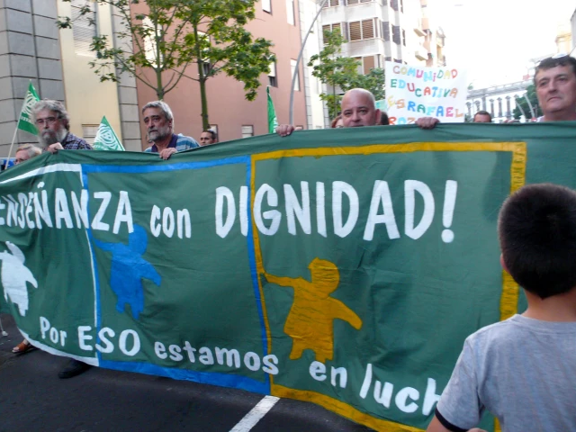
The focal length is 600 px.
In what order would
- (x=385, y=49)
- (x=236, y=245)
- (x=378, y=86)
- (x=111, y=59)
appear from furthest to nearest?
(x=385, y=49), (x=378, y=86), (x=111, y=59), (x=236, y=245)

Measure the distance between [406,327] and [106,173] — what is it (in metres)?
2.41

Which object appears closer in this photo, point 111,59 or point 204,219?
point 204,219

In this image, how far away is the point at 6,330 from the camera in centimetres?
595

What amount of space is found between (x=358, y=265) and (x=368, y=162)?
532 millimetres

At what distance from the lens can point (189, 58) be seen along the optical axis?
14397mm

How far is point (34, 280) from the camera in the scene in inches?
187

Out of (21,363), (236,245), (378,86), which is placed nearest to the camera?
(236,245)

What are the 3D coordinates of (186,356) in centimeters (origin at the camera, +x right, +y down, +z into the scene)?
(-65, 90, 384)

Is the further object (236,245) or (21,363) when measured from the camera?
(21,363)

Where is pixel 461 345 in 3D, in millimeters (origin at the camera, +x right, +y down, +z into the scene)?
(787, 587, 2761)

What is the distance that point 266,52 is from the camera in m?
14.6

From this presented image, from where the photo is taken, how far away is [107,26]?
14755mm

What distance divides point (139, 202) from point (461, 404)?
299 cm

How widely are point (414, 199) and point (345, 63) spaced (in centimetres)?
2776

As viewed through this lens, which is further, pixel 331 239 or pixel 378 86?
pixel 378 86

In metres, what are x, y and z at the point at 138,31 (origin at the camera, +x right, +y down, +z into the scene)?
(-3.48, -4.28, 13.86)

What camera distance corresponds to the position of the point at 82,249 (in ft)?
14.3

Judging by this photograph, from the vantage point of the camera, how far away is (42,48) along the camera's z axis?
42.0ft

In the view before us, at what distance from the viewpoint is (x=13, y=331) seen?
5.92 meters

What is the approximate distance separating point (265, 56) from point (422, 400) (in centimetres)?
1328

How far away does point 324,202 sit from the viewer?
10.5 ft

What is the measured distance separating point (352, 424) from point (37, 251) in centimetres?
281
